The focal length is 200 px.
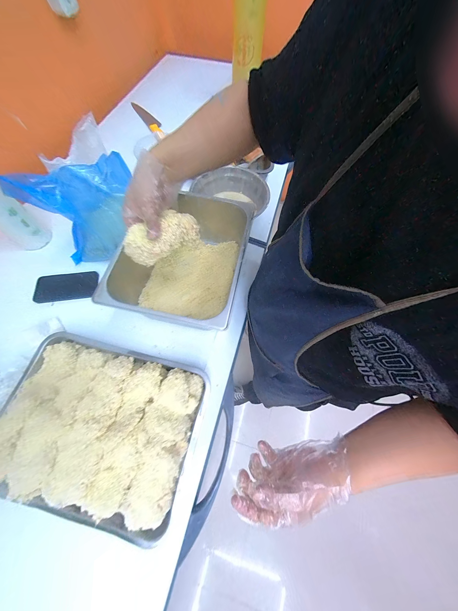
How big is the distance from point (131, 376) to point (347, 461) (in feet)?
1.292

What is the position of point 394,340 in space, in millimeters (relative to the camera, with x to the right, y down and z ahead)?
(158, 33, 186)

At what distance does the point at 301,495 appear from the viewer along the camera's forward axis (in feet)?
0.814

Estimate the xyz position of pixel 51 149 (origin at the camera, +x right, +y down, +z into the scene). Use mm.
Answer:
(-852, -748, 936)

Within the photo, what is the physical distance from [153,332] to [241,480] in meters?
0.354

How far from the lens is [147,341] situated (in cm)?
48.8

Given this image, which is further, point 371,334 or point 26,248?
point 26,248

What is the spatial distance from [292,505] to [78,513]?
0.370 metres

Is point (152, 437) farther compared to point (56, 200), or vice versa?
point (56, 200)

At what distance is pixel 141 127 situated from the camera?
2.568ft

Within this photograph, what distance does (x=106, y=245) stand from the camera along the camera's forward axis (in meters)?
0.507

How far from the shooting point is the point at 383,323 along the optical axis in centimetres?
19.2

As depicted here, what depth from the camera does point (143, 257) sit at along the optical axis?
35.8cm

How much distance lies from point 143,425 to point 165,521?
0.162m

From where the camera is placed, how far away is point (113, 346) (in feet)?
1.511

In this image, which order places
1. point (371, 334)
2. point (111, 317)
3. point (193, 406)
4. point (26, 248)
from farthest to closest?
1. point (26, 248)
2. point (111, 317)
3. point (193, 406)
4. point (371, 334)

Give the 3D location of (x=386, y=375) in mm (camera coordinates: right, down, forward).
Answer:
(165, 73, 204)

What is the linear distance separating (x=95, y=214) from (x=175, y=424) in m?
0.488

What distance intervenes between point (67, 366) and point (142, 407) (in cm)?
19.0

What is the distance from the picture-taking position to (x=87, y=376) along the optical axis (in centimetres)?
40.4

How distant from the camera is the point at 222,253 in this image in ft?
1.835

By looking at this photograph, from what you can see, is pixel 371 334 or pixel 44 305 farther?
pixel 44 305

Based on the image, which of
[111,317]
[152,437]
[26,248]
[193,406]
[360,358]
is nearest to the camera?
[360,358]
